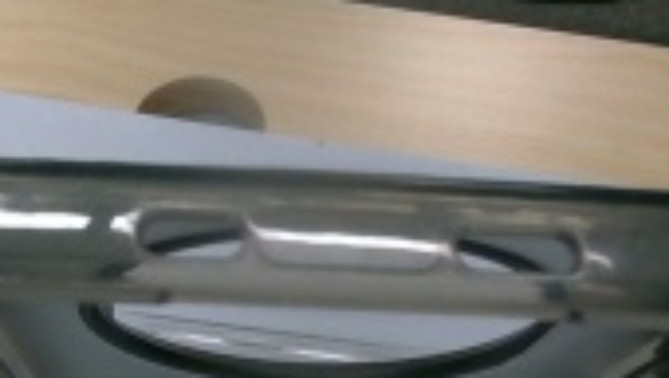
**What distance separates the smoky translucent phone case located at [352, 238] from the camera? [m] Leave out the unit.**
0.060

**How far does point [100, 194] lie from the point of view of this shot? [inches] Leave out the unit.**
2.3

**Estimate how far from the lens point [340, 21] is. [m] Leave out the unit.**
0.370

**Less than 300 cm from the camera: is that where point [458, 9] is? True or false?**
true

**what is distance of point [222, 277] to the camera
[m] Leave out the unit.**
0.059

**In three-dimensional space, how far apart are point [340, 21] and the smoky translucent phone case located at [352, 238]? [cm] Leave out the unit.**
31.9

